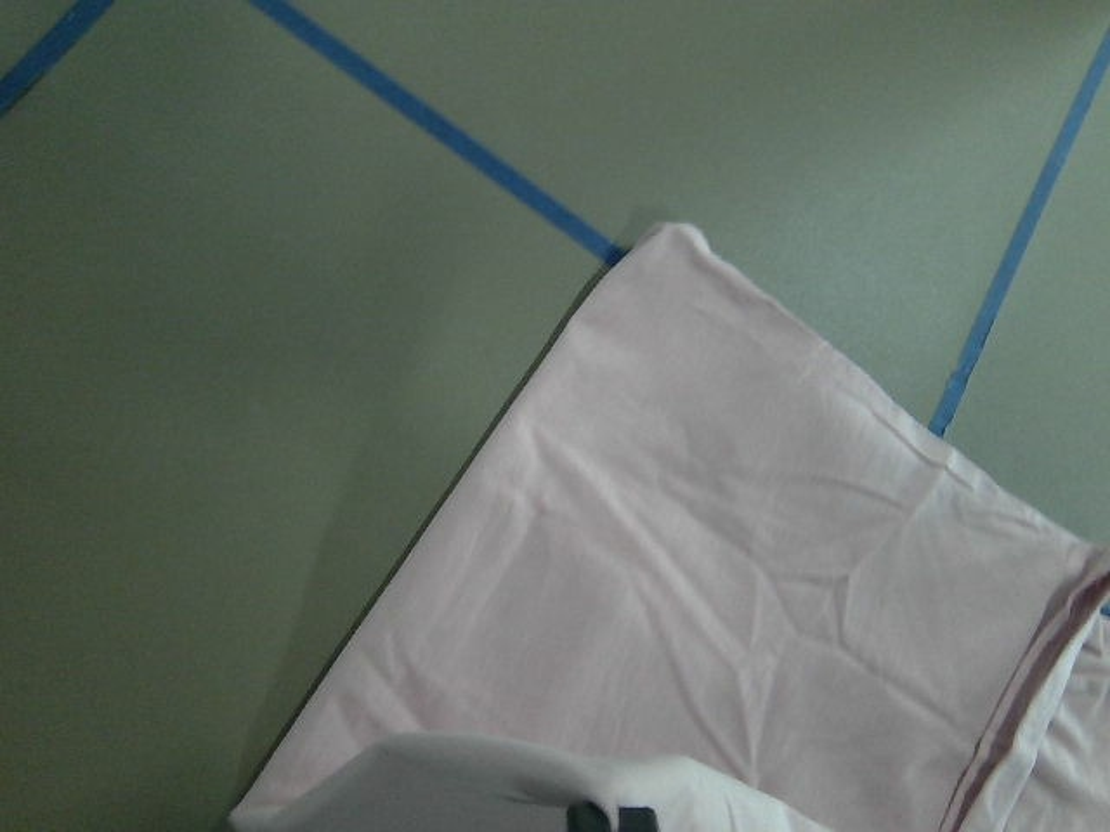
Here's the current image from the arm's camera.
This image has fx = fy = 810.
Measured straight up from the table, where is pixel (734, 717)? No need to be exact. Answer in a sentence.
Relative to the table, the height of pixel (734, 717) is 0mm.
